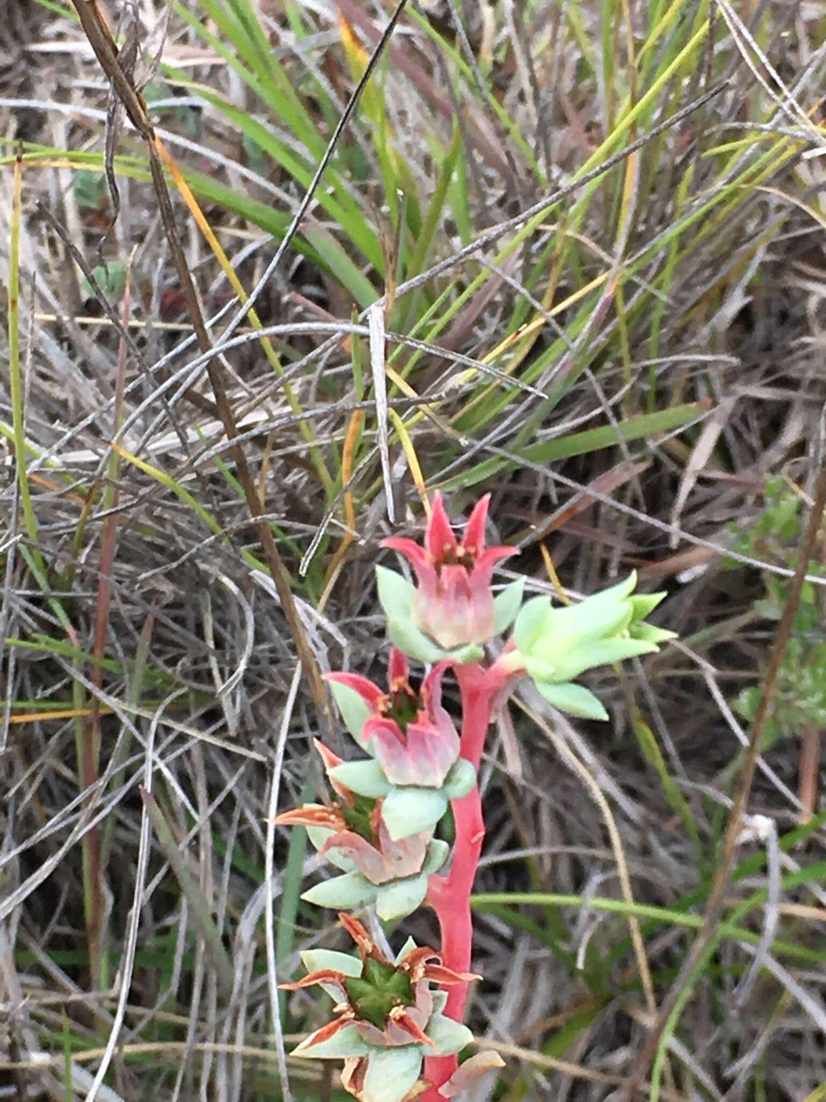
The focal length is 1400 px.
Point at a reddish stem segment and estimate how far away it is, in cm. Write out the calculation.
Pixel: (461, 867)
Edges: (441, 1099), (477, 666)
Span in pixels = √((477 - 441)² + (1099 - 666)²) = 434 px
Real span ≈ 3.9 cm
Distance from the camera = focal length × real span / span in pixels = 1400 × 3.9 / 434 = 12.6 cm
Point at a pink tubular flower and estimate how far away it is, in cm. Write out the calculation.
Pixel: (453, 578)
Edges: (440, 494), (456, 647)
Span in pixels = √((456 - 440)² + (647 - 494)²) = 154 px
Real span ≈ 1.3 cm
Distance from the camera = focal length × real span / span in pixels = 1400 × 1.3 / 154 = 11.8 cm
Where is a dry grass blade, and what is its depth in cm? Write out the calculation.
Pixel: (380, 400)
Edges: (374, 305), (391, 523)
Span in pixels = √((391 - 374)² + (523 - 305)²) = 219 px
Real span ≈ 2.2 cm
Distance from the camera = focal length × real span / span in pixels = 1400 × 2.2 / 219 = 14.1 cm
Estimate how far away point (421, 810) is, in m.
0.11
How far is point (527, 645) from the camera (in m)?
0.12
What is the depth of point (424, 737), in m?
0.11
